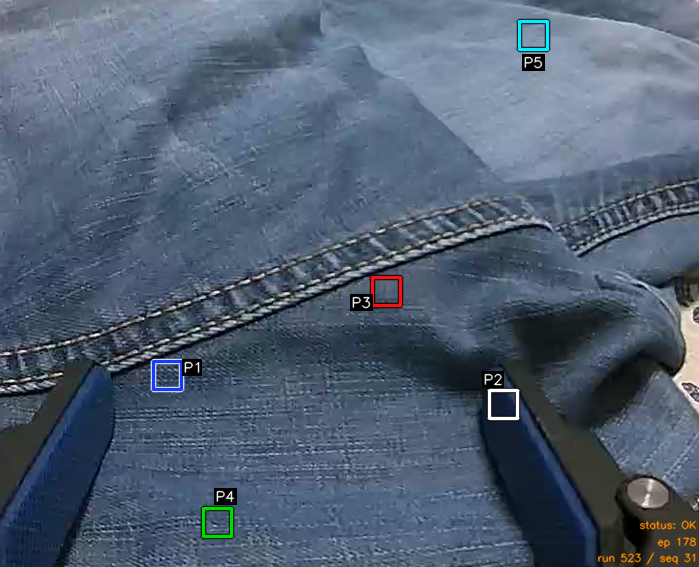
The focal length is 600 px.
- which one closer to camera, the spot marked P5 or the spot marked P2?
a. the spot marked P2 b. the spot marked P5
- a
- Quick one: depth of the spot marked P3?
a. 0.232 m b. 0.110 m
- b
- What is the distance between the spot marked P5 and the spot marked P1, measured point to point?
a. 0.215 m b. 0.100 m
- a
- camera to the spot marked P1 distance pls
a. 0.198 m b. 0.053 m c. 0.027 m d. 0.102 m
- d
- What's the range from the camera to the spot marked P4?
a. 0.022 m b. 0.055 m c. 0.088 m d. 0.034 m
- c
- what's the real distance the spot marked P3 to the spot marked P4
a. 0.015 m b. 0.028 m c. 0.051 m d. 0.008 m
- c
